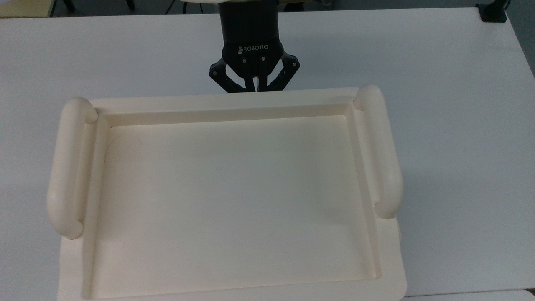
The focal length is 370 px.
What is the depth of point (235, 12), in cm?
44.9
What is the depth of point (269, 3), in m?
0.45
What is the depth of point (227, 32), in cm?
47.2
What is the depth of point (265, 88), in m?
0.52
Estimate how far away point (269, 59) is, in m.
0.50
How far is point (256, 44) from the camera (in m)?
0.49
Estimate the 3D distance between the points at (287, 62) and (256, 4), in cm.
9.6
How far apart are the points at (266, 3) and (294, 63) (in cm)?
9.0
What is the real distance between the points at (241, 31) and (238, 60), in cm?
5.0
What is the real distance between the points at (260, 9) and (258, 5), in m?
0.005
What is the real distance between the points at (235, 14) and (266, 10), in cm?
3.7
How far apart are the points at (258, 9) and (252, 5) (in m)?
0.009
